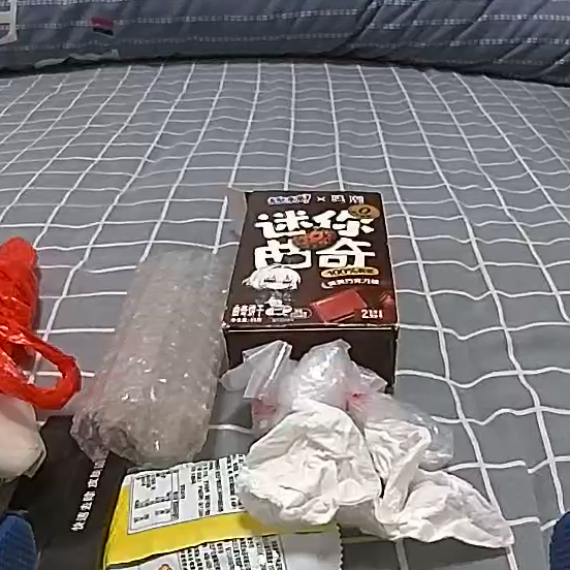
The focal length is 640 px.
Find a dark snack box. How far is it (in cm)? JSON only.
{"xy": [311, 274], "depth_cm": 35.6}
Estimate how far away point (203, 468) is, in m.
0.284
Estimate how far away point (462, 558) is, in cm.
26.1
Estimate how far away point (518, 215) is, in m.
0.524
